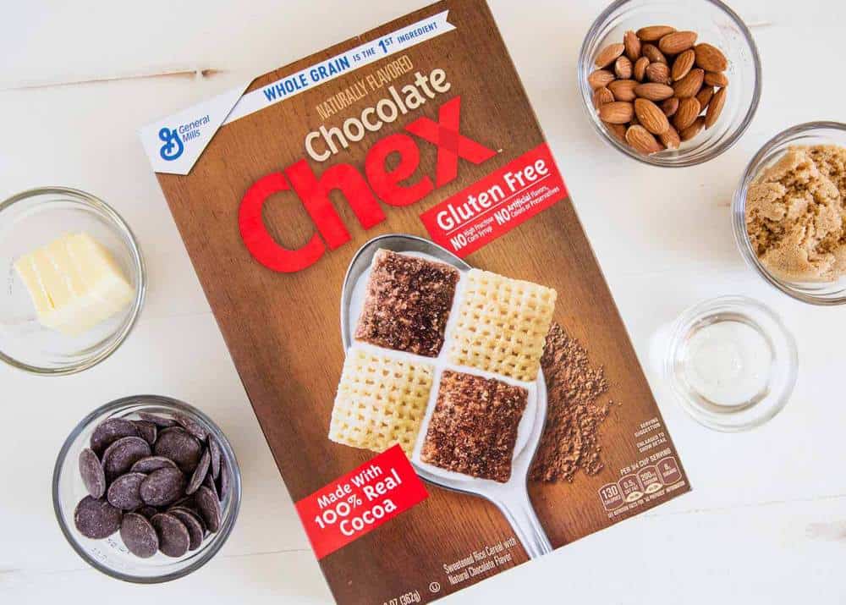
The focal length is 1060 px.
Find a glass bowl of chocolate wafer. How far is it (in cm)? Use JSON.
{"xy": [147, 488], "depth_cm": 56.0}
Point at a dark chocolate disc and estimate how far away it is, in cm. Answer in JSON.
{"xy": [92, 473], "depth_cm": 56.7}
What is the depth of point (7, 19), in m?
0.61
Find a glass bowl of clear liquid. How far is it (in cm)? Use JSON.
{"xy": [732, 362], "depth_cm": 64.1}
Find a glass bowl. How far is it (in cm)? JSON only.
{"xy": [113, 544], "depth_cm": 58.5}
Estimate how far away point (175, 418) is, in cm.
58.5
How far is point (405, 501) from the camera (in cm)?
57.4
